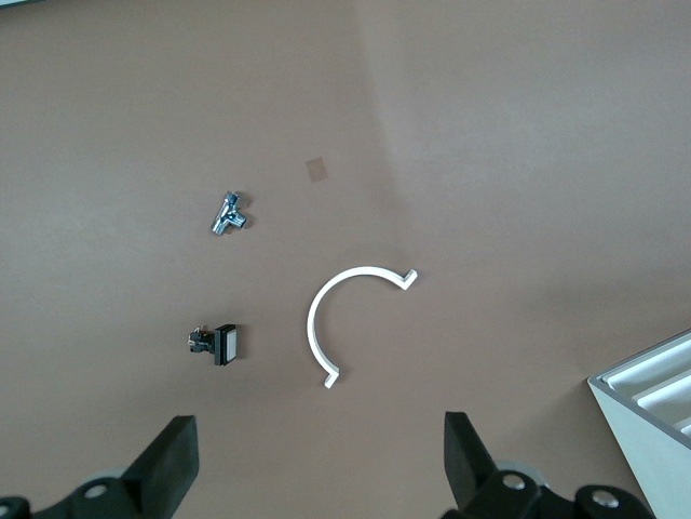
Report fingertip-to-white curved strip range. 40.4 centimetres
